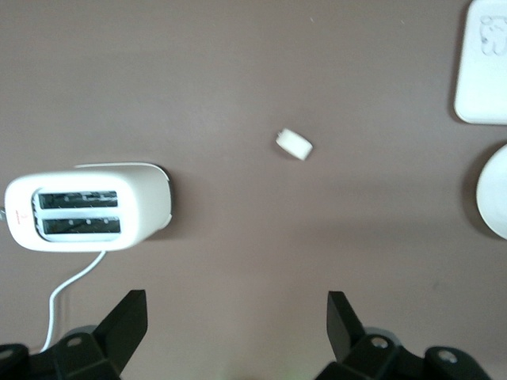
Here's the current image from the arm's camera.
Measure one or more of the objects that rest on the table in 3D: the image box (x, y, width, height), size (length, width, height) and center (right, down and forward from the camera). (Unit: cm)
white power adapter: [5, 163, 167, 89]; [22.2, 13.3, 15.9]; [-27.4, 2.1, 55.5] cm

